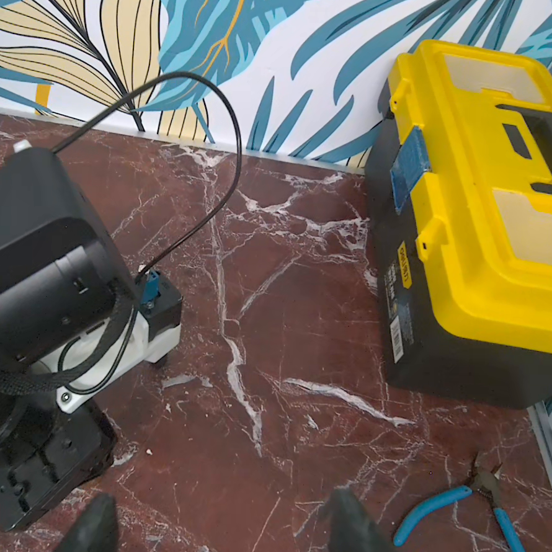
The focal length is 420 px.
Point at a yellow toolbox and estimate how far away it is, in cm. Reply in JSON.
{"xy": [534, 297], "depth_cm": 28.9}
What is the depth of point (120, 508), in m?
0.344
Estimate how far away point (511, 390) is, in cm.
39.0
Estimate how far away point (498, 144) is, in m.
0.377
